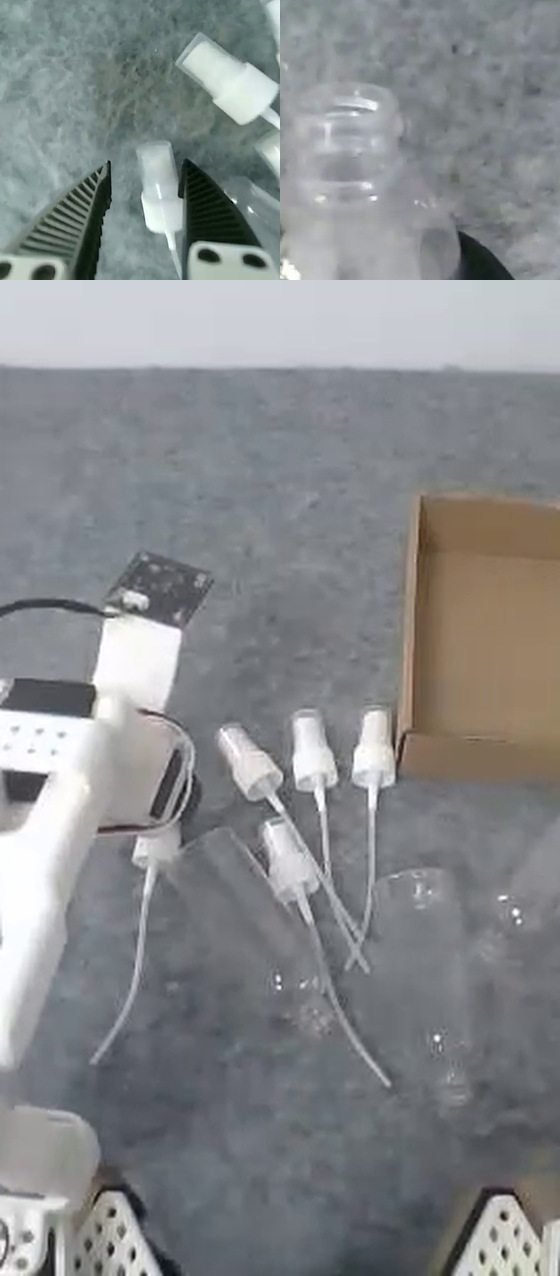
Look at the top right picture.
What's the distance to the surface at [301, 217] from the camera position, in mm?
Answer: 122 millimetres.
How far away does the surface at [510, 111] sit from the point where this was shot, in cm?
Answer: 12.7 centimetres or so.
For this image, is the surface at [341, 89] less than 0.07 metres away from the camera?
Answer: no
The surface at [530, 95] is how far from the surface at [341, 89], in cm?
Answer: It's about 4.4 centimetres.
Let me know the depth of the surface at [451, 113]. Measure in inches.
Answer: It's about 5.0 inches away.
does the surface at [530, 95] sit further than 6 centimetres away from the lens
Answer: yes
